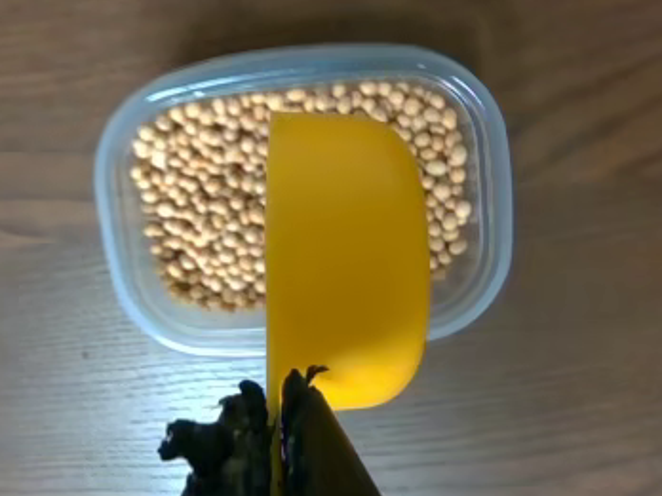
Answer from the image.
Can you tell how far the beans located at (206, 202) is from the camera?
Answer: 10.2 inches
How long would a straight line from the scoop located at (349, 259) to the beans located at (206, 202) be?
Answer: 6.3 inches
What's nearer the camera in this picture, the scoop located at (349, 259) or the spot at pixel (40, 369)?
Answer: the scoop located at (349, 259)
